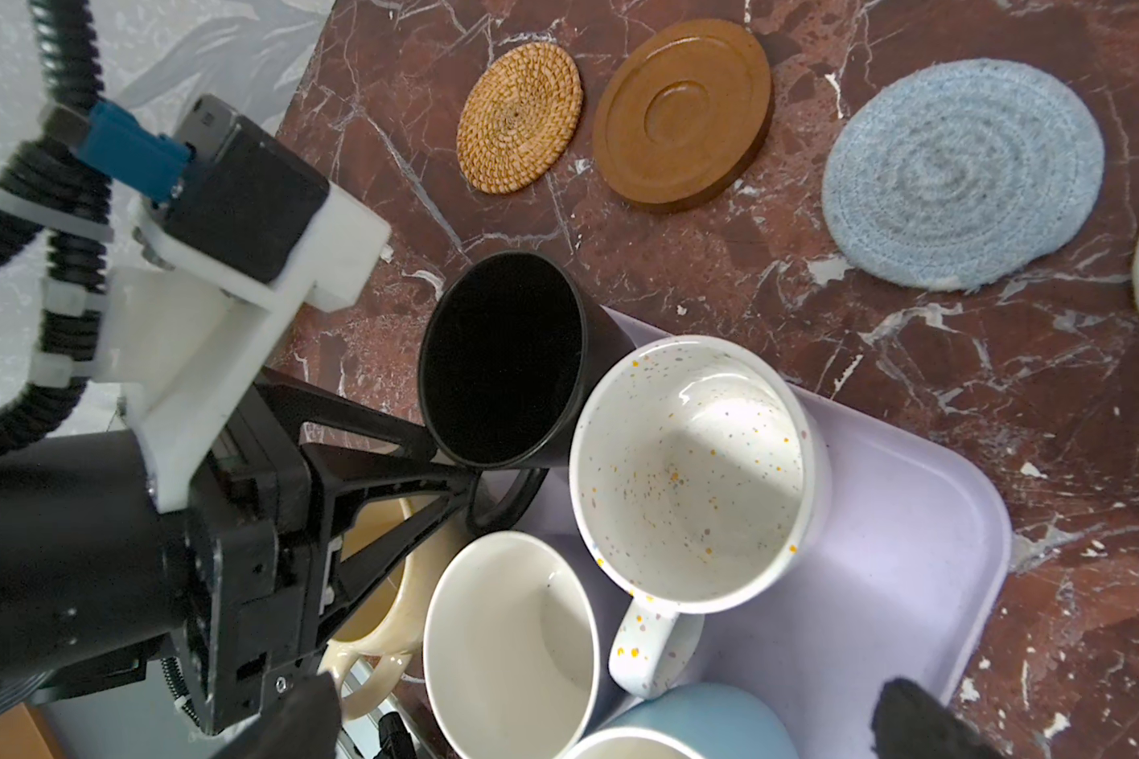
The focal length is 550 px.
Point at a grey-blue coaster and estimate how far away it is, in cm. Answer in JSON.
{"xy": [964, 164], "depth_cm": 24.8}
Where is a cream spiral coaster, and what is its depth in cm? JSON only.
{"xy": [524, 100], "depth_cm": 38.7}
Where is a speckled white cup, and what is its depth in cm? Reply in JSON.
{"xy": [701, 476], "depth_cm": 27.9}
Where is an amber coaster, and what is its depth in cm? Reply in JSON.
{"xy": [685, 104], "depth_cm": 32.3}
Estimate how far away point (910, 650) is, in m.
0.228
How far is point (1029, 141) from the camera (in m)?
0.238
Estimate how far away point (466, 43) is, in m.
0.435
